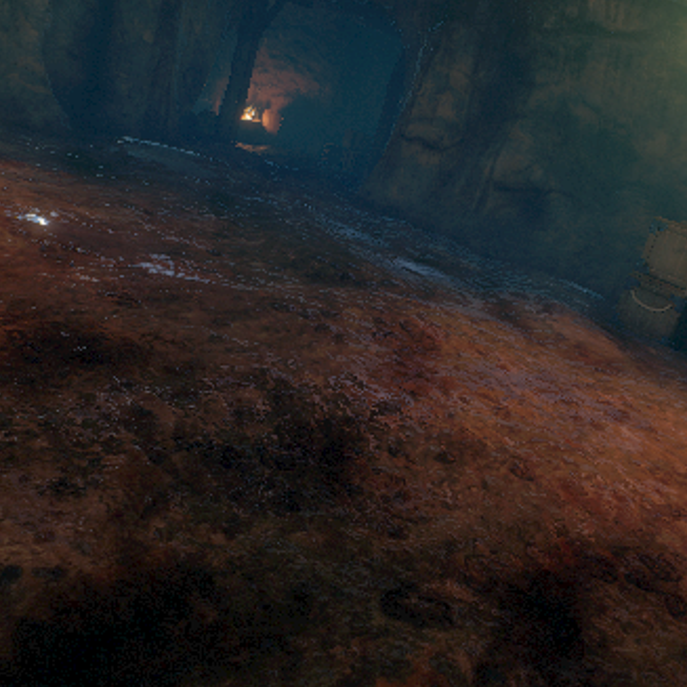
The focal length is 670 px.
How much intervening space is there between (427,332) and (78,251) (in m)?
3.01

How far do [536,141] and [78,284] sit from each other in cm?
1038

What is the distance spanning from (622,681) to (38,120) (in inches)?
462

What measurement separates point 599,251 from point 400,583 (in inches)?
437

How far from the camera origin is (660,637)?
9.87ft

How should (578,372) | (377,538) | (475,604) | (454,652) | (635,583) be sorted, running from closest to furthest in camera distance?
1. (454,652)
2. (475,604)
3. (377,538)
4. (635,583)
5. (578,372)

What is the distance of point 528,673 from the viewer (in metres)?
2.55

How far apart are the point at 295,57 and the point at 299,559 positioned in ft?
71.3

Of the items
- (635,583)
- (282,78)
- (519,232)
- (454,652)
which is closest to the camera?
(454,652)

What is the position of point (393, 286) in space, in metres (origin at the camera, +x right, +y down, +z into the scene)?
(0.62, -0.68, 7.69)

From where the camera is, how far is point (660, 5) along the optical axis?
10502 millimetres

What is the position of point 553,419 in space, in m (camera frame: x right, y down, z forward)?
(1.64, 0.57, 5.10)

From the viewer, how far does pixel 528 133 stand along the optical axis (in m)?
12.7

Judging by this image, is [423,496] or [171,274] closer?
[423,496]

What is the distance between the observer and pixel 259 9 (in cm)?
1708

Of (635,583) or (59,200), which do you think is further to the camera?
(59,200)

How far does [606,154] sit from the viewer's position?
1350 cm

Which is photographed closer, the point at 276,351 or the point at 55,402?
the point at 55,402

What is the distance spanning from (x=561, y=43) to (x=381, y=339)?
936cm

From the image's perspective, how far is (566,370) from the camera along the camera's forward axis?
6439 millimetres

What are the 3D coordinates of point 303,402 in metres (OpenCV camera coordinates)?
(-0.22, 0.34, 4.17)

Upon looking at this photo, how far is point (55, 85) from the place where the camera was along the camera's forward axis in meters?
13.0

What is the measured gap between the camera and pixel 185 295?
17.2ft
